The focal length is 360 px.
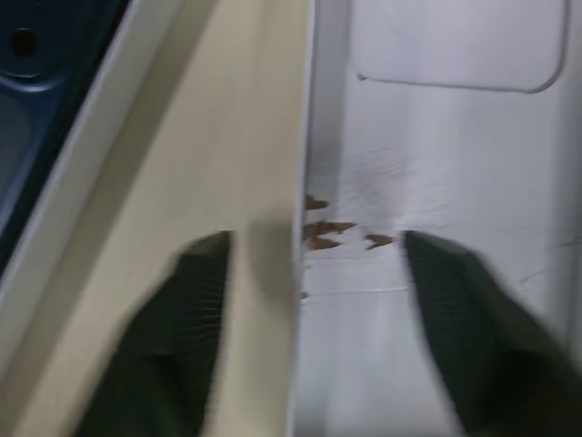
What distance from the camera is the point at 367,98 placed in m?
0.118

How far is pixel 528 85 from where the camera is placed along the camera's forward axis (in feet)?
0.405

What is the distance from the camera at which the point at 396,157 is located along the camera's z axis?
118 millimetres

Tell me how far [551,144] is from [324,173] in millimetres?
81

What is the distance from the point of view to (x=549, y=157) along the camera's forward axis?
0.123m

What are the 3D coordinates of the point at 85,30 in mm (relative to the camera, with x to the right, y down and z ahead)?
(-55, -51, 97)

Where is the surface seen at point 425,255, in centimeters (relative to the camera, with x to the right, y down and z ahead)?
(3.4, 0.9, 8.7)

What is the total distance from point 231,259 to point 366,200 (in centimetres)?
4.8

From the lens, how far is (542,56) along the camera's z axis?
0.409ft

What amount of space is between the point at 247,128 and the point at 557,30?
116mm

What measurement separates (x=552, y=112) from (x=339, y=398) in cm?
12.2

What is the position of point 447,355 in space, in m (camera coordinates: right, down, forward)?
(0.034, 0.029, 0.075)

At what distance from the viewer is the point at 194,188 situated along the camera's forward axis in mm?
123

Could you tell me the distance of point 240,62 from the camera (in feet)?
0.408

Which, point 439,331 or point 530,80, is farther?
point 530,80

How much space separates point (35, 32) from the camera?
9.5 cm

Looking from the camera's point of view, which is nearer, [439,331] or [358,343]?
[439,331]

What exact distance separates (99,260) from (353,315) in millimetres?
86

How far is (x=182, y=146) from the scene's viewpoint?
0.123 meters

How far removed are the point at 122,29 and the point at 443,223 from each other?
11.2 cm

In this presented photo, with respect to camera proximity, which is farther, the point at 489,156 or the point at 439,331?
the point at 489,156
